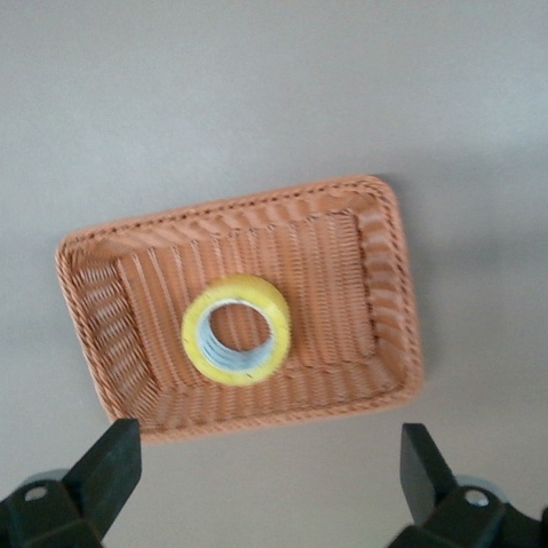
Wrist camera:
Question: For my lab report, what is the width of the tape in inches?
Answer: The tape is roughly 4.6 inches across.

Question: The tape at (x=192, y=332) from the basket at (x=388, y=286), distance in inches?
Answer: The distance separating the tape and the basket is roughly 8.2 inches.

